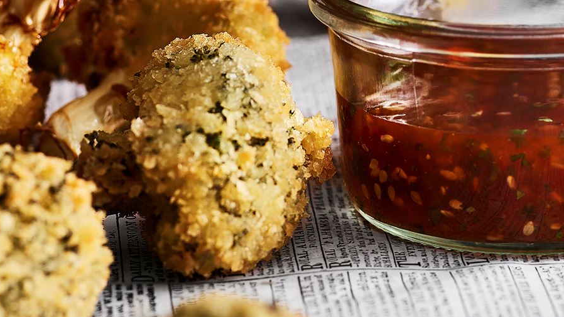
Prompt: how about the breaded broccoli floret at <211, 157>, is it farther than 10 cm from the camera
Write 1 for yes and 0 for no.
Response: 1

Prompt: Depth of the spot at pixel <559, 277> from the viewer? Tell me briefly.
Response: The camera is 29.0 cm from the spot at pixel <559, 277>.

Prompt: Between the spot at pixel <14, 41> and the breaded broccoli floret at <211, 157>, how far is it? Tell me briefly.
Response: 7.5 cm or so.

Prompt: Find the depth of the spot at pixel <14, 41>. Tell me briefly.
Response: Its depth is about 32.9 cm.

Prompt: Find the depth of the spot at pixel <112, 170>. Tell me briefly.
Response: Close to 28.4 cm.

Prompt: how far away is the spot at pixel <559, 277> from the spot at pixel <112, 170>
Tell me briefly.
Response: About 9.6 cm, straight-line.

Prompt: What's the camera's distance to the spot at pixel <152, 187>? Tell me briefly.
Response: Estimated at 28.0 cm.

